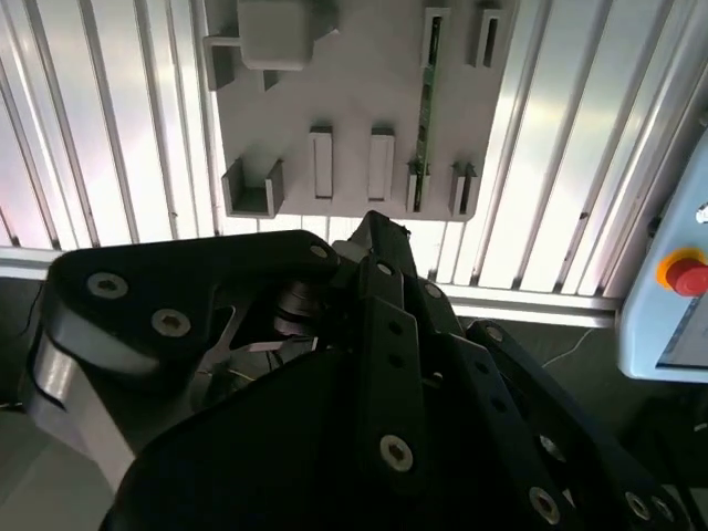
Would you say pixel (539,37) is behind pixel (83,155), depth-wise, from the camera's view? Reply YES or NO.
NO
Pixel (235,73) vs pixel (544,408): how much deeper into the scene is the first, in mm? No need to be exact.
215 mm
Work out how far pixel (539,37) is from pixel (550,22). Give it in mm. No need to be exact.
11 mm
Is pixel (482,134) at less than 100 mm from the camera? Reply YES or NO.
NO
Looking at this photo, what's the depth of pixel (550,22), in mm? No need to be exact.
298 mm
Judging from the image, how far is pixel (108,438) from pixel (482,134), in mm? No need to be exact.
324 mm
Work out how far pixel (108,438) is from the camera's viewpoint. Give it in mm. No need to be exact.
69 mm
